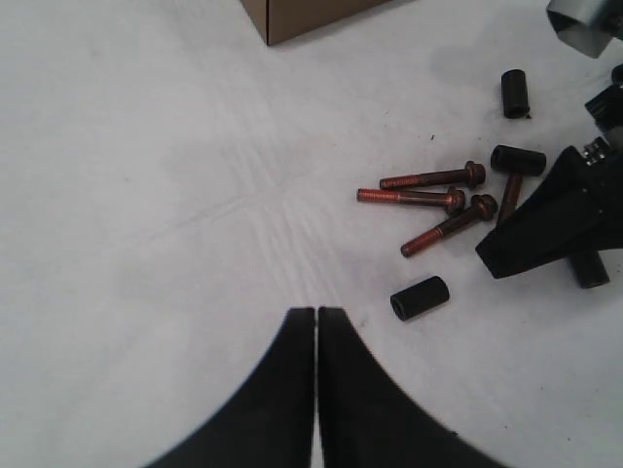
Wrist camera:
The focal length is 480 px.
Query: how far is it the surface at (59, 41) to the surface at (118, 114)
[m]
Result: About 0.077 m
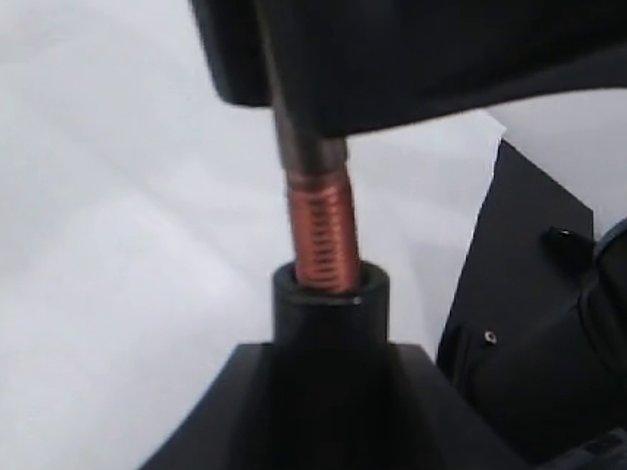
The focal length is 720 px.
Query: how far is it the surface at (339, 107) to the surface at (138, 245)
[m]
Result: About 0.269 m
